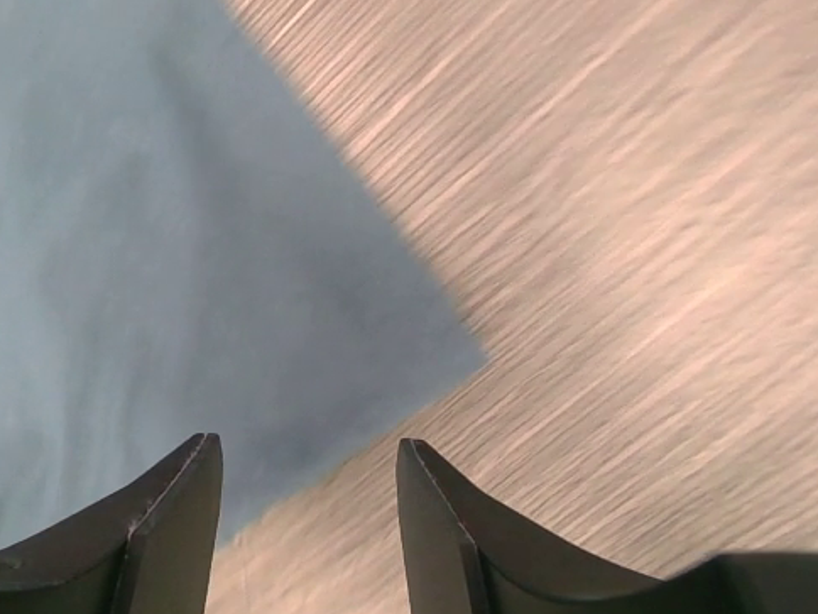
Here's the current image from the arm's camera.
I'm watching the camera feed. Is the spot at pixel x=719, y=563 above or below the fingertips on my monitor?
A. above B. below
B
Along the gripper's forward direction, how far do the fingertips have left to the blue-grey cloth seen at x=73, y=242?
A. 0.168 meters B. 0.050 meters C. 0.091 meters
C
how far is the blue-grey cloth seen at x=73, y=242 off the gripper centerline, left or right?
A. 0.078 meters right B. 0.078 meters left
B
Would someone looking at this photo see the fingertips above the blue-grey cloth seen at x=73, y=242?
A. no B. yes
A
